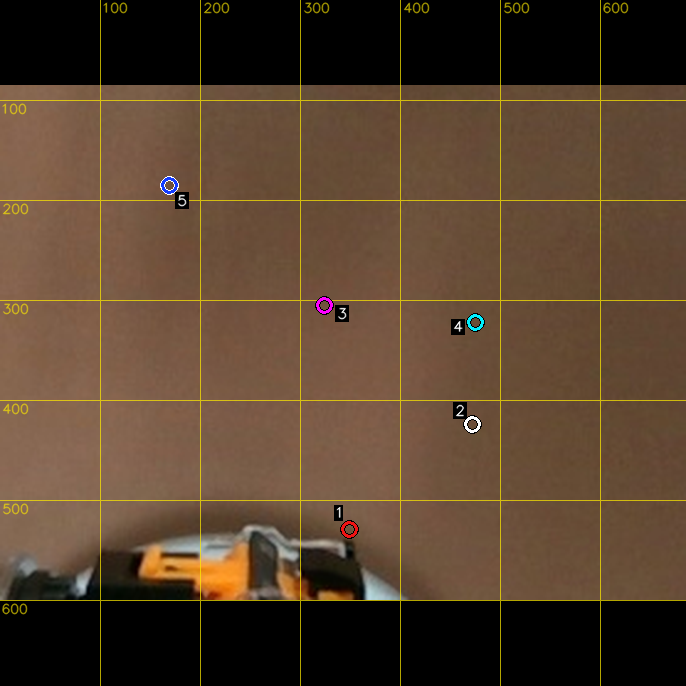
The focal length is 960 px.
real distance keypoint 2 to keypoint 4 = 35 millimeters
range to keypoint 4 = 344 millimeters
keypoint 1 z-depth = 339 millimeters
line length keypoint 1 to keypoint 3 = 79 millimeters
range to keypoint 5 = 328 millimeters
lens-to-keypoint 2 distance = 345 millimeters
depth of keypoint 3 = 337 millimeters
